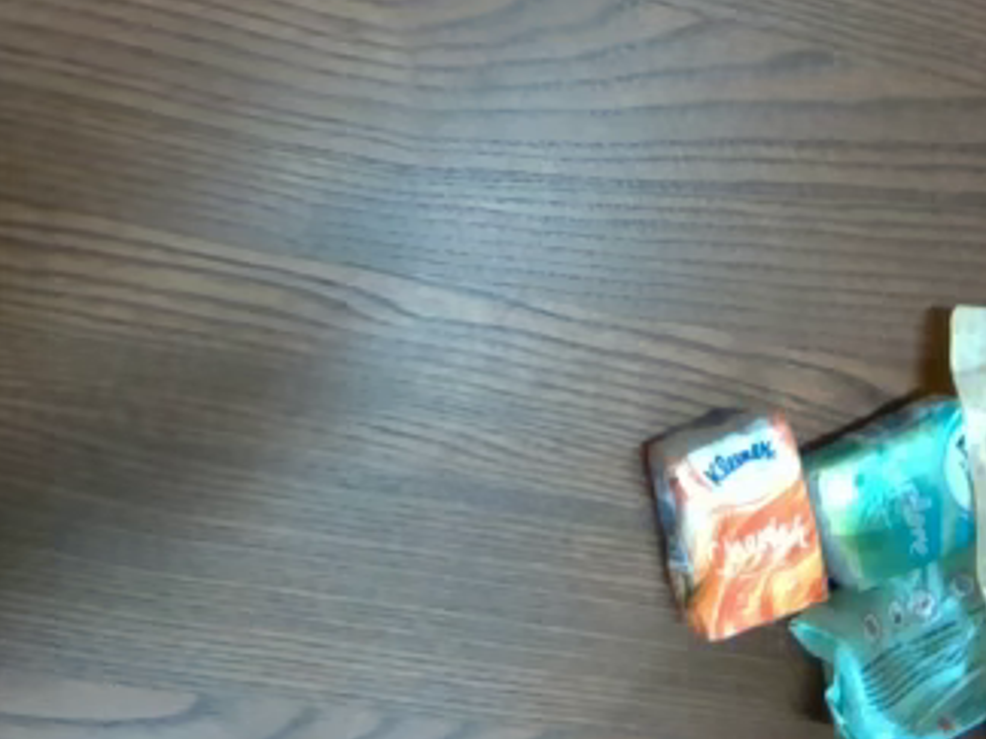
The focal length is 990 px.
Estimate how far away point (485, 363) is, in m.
0.372
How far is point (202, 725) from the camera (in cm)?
35.6
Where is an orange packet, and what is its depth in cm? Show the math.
Location: (725, 466)
Endpoints: (710, 419), (761, 622)
Apparent size = sqrt((761 - 710)^2 + (622 - 419)^2) = 209 px
Real size ≈ 7.8 cm
Depth = focal length * real size / apparent size = 990 * 7.8 / 209 = 36.9 cm
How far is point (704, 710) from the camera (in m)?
0.396
